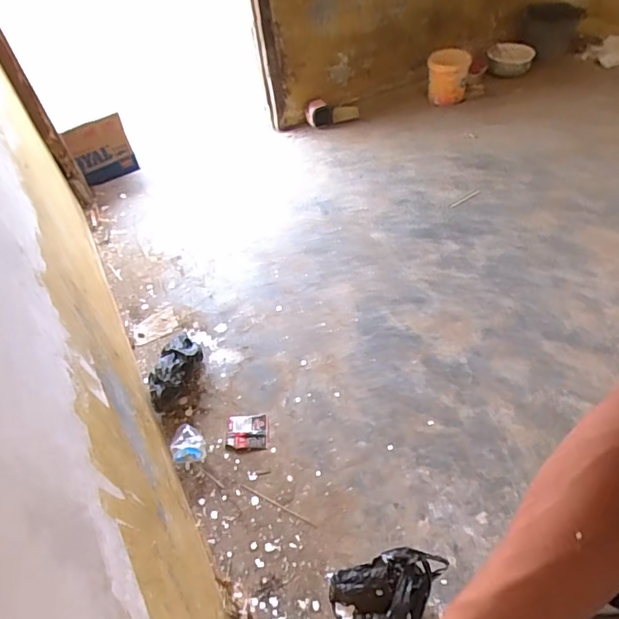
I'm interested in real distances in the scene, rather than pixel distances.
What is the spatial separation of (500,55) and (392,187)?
0.939 metres

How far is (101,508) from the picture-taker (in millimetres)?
502

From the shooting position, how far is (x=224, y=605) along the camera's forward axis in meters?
0.889

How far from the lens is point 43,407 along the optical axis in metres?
0.472

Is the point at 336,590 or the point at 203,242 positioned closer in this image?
the point at 336,590

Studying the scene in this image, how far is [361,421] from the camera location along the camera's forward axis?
1.148 meters

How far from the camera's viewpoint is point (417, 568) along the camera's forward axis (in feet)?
2.852

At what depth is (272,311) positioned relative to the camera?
1.383m

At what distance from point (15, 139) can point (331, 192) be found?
0.966 m

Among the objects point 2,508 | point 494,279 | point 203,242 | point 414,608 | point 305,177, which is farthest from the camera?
point 305,177

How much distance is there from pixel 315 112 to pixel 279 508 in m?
1.512

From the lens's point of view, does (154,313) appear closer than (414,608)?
No

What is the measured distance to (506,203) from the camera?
161.6cm

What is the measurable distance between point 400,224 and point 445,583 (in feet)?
3.320

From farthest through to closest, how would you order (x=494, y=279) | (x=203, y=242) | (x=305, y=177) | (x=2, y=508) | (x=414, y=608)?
(x=305, y=177)
(x=203, y=242)
(x=494, y=279)
(x=414, y=608)
(x=2, y=508)

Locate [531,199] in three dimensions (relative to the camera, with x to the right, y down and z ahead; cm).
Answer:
(73.1, -36.3, 162.4)

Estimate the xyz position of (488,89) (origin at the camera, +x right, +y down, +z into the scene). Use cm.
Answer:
(74.3, -91.3, 205.4)

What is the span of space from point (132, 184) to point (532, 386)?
4.819 ft

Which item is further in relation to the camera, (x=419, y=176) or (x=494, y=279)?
(x=419, y=176)

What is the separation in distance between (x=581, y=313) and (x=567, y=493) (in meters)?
1.106

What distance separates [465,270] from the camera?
4.663ft

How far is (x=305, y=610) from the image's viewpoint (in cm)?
90.7

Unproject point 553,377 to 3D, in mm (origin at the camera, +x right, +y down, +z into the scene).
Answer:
(583, 163, 1174)
